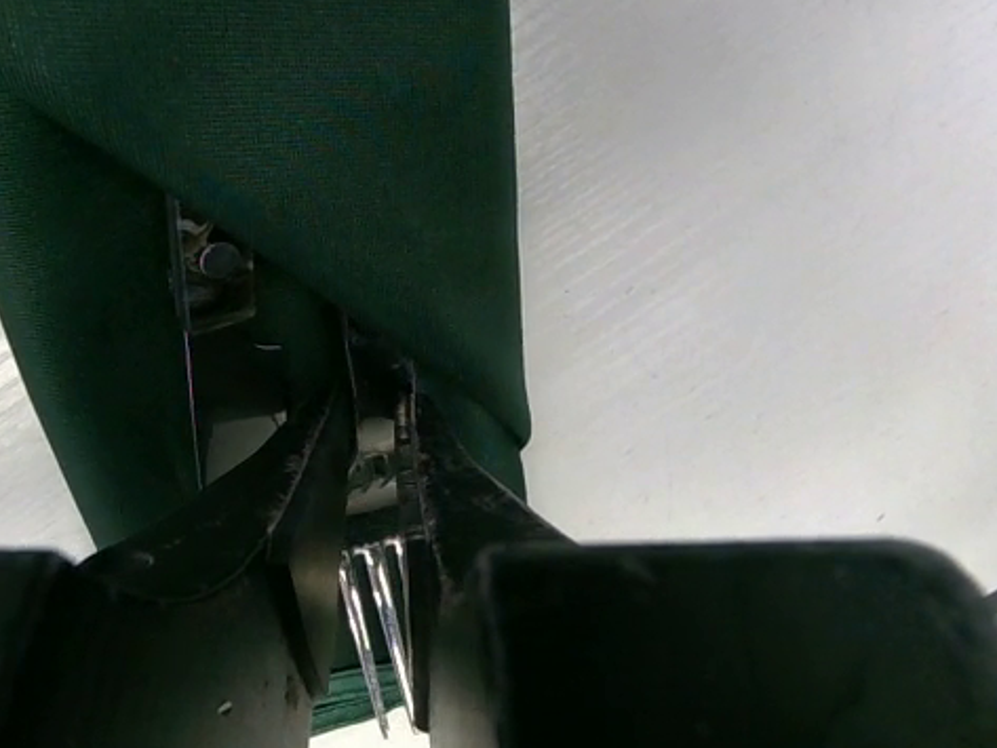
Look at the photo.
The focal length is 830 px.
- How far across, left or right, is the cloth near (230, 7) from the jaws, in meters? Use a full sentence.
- Seen from the wrist camera, the cloth near (230, 7) is offset from the fingertips by 0.018 m left.
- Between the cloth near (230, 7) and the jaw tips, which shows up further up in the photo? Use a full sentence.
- The cloth near (230, 7) is further up in the photo.
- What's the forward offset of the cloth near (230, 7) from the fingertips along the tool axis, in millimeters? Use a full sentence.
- Along where the gripper points, the separation between its tips and the cloth near (230, 7) is 22 mm.
